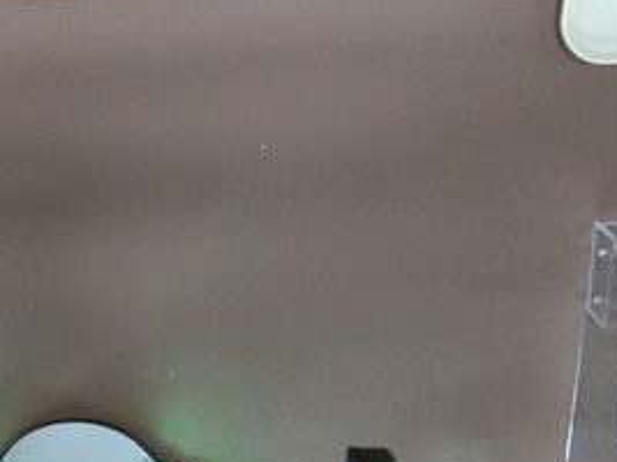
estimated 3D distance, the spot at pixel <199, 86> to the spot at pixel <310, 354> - 24.8 cm
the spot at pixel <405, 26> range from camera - 64.4 cm
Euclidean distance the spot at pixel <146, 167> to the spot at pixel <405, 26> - 21.3 cm
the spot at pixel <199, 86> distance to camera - 64.3 cm
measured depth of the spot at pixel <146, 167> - 66.6 cm
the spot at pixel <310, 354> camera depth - 75.8 cm
